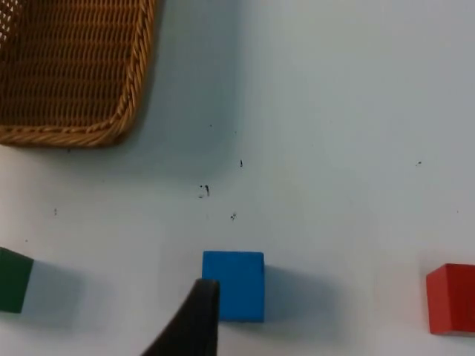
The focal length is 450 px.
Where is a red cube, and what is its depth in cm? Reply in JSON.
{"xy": [452, 298], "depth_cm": 33.2}
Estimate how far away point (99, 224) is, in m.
0.434
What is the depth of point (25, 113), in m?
0.474
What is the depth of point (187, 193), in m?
0.437
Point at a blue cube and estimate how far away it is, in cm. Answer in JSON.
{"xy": [234, 285], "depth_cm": 35.0}
